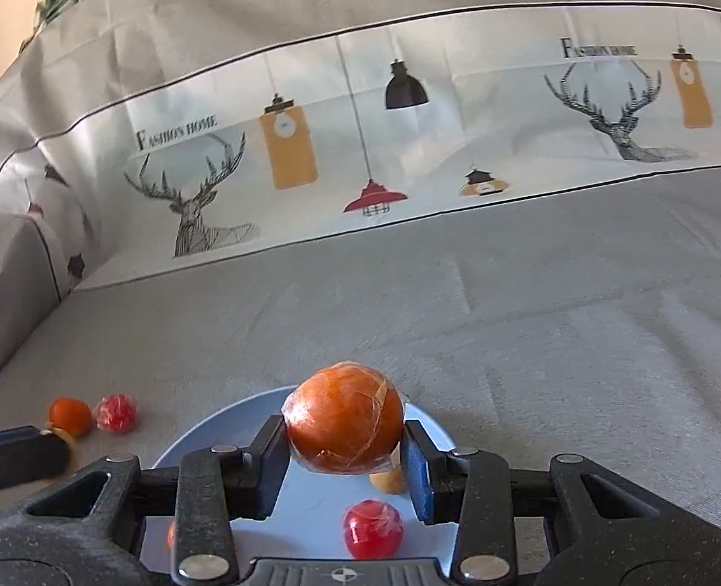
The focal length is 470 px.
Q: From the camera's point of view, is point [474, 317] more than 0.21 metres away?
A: yes
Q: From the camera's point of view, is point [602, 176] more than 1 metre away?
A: no
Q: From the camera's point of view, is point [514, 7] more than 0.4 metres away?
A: yes
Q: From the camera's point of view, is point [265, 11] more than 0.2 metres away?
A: yes
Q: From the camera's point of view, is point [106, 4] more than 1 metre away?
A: no
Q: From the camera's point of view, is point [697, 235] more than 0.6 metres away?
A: no
